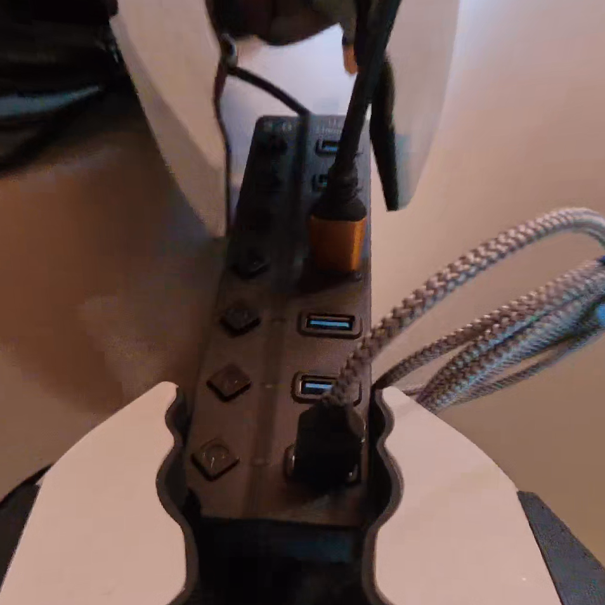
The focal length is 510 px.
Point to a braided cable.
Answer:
(508, 321)

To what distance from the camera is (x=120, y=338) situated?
0.19m

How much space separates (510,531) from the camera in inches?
3.06

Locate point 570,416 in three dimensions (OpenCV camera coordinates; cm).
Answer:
(13.0, 5.9, 24.8)

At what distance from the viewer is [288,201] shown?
0.18 m

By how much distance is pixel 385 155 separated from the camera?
15.9 centimetres

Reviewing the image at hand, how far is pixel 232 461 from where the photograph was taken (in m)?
0.11

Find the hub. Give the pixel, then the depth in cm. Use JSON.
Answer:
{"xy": [264, 341], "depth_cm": 13.8}

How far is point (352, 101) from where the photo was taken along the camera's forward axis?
0.14 meters

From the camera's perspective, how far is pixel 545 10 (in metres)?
0.38

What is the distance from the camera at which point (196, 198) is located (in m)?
0.15
